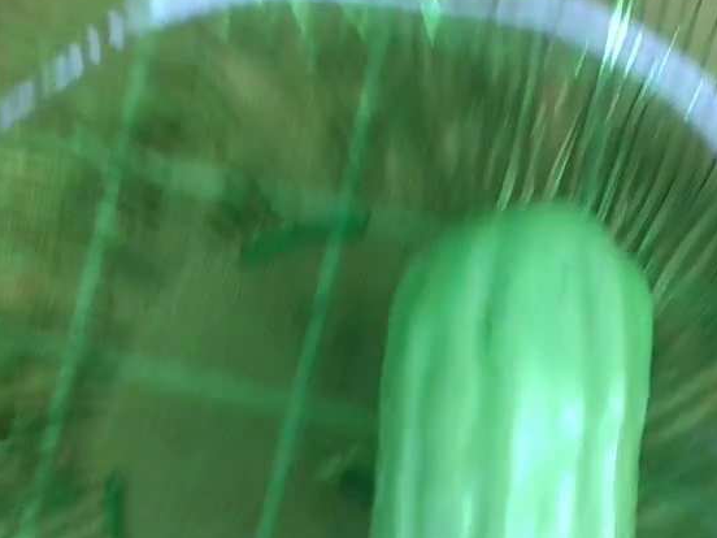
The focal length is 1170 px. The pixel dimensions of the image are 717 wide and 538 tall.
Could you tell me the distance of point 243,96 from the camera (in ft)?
0.756

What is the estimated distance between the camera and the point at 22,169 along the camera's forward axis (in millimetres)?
236

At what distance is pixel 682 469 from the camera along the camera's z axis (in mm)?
220

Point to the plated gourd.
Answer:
(503, 486)

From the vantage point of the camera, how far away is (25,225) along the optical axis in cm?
23.6

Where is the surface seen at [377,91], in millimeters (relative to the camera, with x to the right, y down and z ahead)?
(4, -34, 227)

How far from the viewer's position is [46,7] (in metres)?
0.235

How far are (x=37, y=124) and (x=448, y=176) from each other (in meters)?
0.080

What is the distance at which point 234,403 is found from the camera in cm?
23.1

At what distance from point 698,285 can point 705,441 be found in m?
0.030

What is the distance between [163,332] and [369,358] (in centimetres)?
4.1

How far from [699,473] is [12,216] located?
0.142 m

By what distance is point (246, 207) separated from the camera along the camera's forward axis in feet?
0.758

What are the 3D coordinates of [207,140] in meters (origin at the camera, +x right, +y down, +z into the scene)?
(-0.029, -0.025, 0.232)

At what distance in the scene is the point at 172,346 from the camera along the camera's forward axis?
0.764 feet
